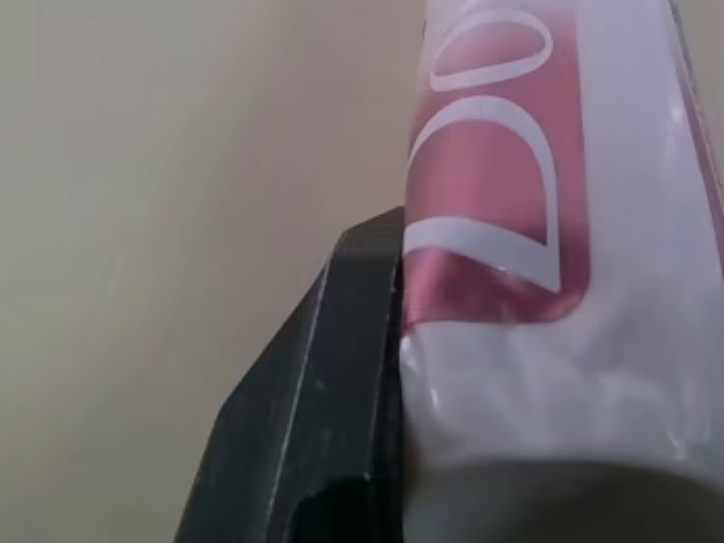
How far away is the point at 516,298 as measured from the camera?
62mm

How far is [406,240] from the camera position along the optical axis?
0.231 feet

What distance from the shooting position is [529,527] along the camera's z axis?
63mm

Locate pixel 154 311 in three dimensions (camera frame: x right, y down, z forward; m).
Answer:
(-0.026, 0.005, 0.107)

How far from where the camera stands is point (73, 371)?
101 millimetres

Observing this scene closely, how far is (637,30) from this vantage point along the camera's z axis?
8.1 centimetres

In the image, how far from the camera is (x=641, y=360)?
0.195ft

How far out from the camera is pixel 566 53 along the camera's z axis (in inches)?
3.08

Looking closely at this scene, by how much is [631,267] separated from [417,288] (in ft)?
0.055

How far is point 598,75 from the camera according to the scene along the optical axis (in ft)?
0.247

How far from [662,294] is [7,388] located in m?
0.075

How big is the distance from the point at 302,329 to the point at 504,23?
4.1 cm

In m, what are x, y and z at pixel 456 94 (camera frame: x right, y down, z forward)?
(0.009, -0.017, 0.078)

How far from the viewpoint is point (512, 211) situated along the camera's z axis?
6.5 centimetres

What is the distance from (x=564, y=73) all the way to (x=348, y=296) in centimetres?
3.0

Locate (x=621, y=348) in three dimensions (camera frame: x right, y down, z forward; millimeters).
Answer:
(19, 6, 60)
